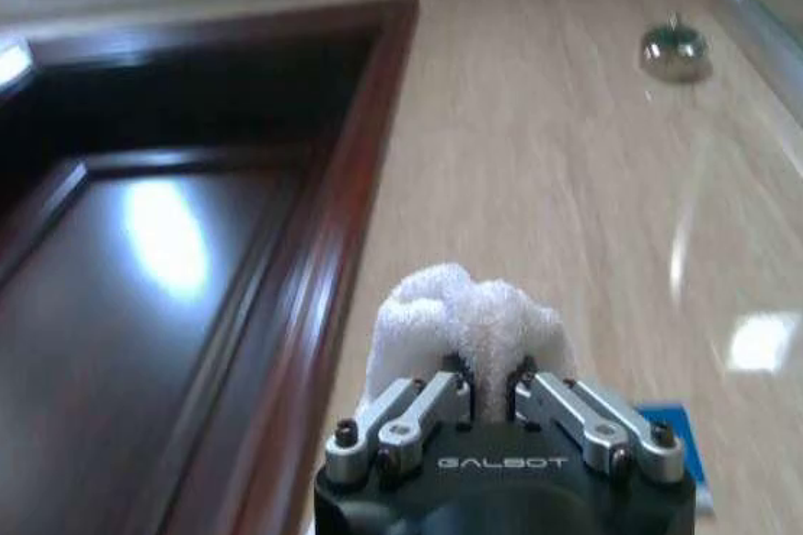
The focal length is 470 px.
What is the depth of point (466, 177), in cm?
56.1
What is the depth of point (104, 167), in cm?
89.3
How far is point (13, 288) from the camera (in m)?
0.694
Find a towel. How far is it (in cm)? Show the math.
Pixel: (459, 308)
Edges: (371, 335), (569, 349)
Size in pixels = sqrt((569 - 371)^2 + (349 - 335)^2) = 198 px
Physical size: about 8.7 cm
Depth = focal length * physical size / size in pixels = 470 * 8.7 / 198 = 20.7 cm
